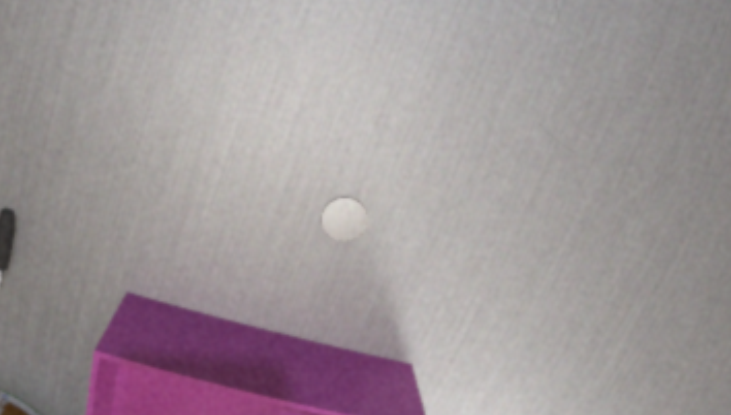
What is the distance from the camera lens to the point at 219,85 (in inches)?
9.38

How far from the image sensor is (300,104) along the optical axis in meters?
0.24

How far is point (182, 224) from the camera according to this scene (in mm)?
255

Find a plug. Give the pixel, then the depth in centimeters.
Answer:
(1, 246), 24.1 centimeters

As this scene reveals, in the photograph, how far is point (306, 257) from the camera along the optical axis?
26.5cm

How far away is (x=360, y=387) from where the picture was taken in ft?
0.83

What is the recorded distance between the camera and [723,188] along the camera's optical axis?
0.27 metres

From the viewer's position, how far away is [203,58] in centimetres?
23.4

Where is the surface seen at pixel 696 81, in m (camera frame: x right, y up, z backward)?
(0.149, 0.056, -0.254)

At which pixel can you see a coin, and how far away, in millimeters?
(343, 219), 258 millimeters

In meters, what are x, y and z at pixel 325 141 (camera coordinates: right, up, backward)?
(-0.016, 0.026, -0.249)

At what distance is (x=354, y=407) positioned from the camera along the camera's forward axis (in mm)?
239
